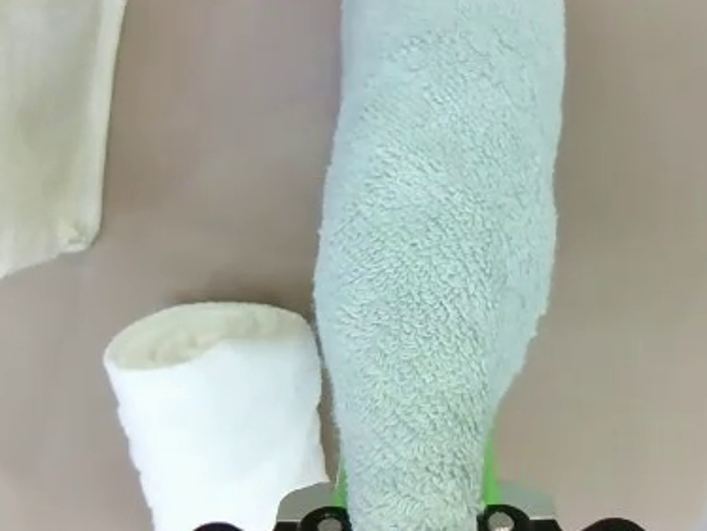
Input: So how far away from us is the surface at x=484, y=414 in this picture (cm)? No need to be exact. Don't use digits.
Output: Twelve centimetres.
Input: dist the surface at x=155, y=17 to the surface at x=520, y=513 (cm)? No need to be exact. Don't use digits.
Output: Twenty-five centimetres.
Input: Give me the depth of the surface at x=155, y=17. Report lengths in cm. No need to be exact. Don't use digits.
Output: Twenty-seven centimetres.
